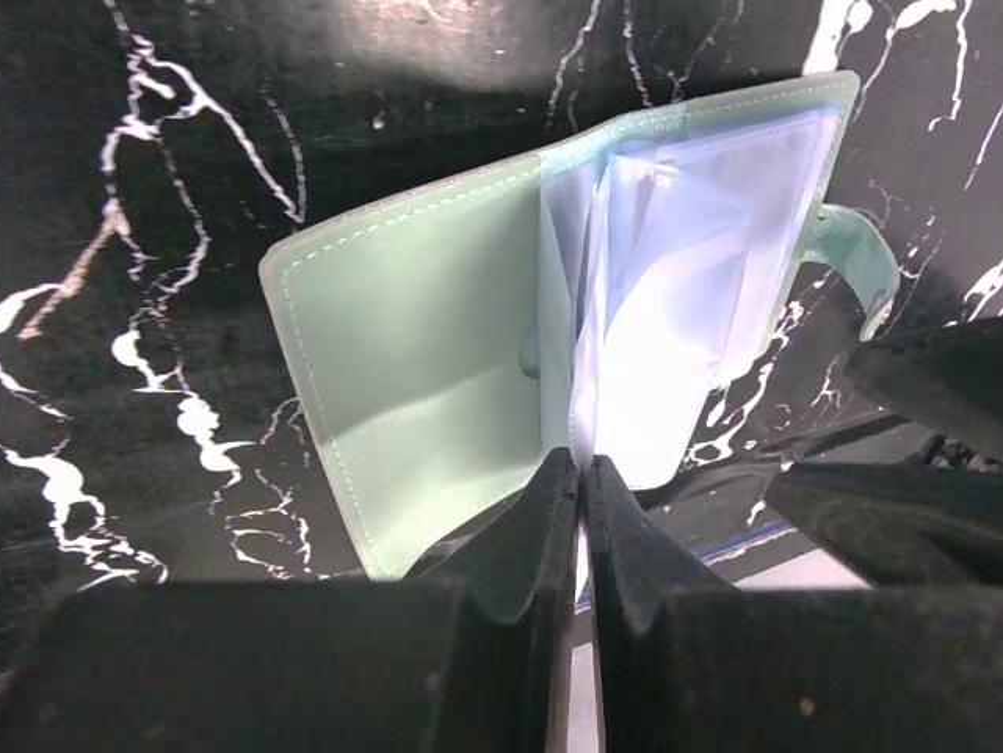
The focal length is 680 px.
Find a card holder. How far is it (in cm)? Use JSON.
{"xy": [633, 234], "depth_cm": 16.9}
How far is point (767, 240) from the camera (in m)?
0.20
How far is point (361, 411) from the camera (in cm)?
18.1
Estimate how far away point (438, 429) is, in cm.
19.7
